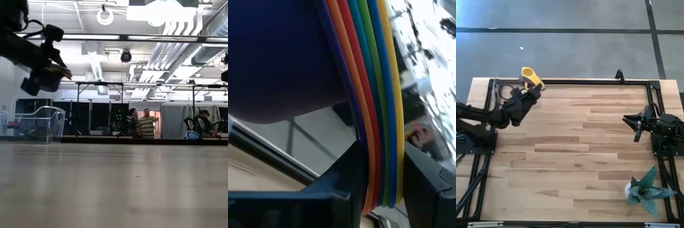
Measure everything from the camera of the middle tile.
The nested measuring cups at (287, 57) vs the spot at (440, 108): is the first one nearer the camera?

Yes.

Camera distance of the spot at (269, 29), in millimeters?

From the lens, the spot at (269, 29) is about 77 millimeters away.

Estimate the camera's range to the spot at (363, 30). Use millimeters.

Looking through the camera, the spot at (363, 30) is about 73 millimeters away.

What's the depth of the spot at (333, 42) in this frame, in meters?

The spot at (333, 42) appears at a camera distance of 0.075 meters.

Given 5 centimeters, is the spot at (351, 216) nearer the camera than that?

No.

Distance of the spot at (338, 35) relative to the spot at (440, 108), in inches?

The spot at (338, 35) lies at a distance from the spot at (440, 108) of about 185.8 inches.

